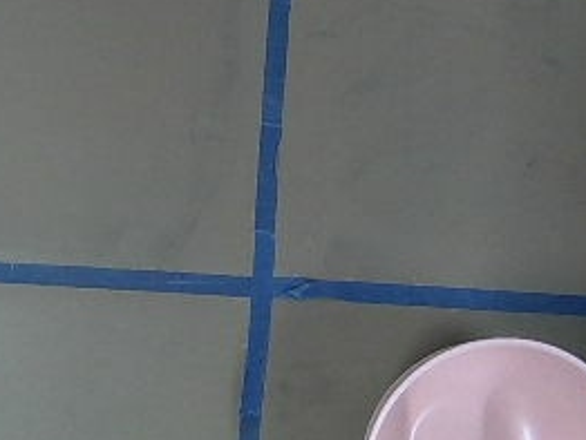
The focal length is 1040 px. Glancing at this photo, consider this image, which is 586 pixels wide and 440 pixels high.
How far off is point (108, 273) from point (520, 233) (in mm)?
196

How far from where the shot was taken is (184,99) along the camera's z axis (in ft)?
1.591

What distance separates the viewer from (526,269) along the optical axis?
0.514 metres

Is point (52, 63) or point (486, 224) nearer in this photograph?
point (52, 63)

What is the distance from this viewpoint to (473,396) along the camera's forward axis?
0.508 metres

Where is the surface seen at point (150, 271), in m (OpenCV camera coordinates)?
(-0.067, 0.024, 0.484)

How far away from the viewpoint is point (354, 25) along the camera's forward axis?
497 mm

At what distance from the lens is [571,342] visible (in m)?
0.519

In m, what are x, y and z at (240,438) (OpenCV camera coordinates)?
(-0.025, 0.105, 0.494)

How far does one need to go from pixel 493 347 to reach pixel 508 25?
0.495 ft

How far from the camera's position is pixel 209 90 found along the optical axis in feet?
1.597

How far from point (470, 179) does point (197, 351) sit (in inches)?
5.99

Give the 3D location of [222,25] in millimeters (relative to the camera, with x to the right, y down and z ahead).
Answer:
(-33, -90, 487)

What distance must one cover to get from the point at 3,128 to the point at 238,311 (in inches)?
5.49

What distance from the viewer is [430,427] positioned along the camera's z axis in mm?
508

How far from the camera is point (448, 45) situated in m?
0.504

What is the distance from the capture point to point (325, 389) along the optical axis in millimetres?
500

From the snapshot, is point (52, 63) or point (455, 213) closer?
point (52, 63)

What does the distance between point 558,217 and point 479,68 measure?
80 mm

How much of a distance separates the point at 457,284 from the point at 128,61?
0.616 ft
